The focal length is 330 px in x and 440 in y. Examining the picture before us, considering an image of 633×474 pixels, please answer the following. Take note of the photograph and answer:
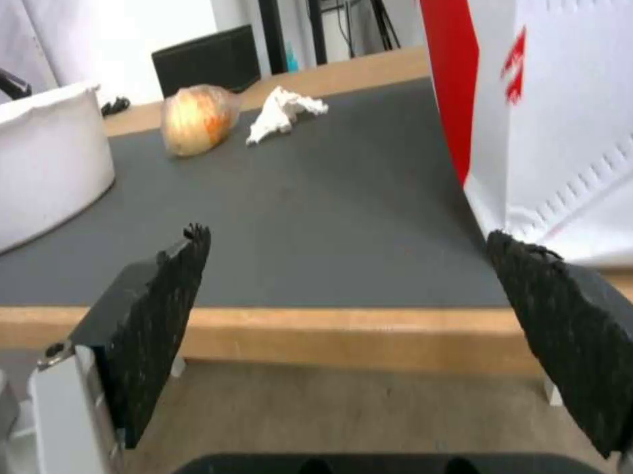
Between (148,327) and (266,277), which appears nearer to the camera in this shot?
(148,327)

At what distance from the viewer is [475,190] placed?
0.608ft

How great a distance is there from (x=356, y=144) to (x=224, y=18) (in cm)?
66.0

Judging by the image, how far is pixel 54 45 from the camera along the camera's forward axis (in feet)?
3.00

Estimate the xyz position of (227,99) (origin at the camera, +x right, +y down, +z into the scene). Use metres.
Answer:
(-0.127, -0.147, 0.469)

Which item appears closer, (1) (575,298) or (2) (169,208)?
(1) (575,298)

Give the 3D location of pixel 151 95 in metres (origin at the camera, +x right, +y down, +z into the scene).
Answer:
(-0.459, -0.296, 0.915)

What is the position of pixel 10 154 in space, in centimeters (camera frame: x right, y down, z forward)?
(-28.8, -5.8, 31.0)

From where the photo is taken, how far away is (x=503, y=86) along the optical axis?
0.15 metres

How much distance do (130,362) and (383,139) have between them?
0.32 metres

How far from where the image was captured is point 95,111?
391 millimetres

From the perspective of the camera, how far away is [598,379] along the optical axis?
7.7 centimetres

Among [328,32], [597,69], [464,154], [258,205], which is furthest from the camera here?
[328,32]

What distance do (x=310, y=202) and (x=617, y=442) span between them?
23.7cm

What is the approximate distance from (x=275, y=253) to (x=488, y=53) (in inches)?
6.44

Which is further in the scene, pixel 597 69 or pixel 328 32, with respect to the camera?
pixel 328 32

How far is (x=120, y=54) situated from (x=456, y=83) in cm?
97.7

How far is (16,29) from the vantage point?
2.870 feet

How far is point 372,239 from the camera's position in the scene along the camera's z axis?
0.23 meters

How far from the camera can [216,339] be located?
211 millimetres

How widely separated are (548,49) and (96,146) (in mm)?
444

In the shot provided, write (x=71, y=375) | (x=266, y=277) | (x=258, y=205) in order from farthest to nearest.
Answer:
1. (x=258, y=205)
2. (x=266, y=277)
3. (x=71, y=375)

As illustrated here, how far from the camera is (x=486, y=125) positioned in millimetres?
166
